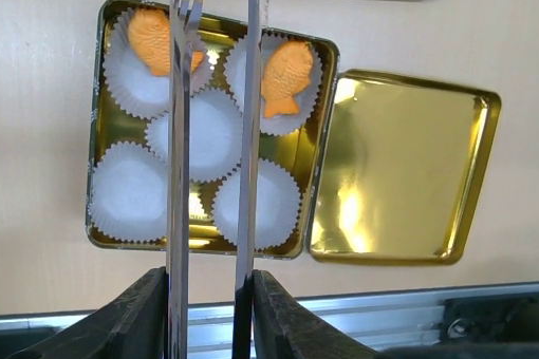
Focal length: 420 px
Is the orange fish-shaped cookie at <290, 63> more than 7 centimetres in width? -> no
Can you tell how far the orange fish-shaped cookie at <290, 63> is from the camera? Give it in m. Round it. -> approximately 0.31 metres
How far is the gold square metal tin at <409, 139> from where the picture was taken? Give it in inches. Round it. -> approximately 15 inches
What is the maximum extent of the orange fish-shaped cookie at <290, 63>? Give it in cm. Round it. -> approximately 5 centimetres
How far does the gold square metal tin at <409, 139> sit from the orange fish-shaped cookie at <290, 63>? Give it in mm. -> approximately 156 millimetres
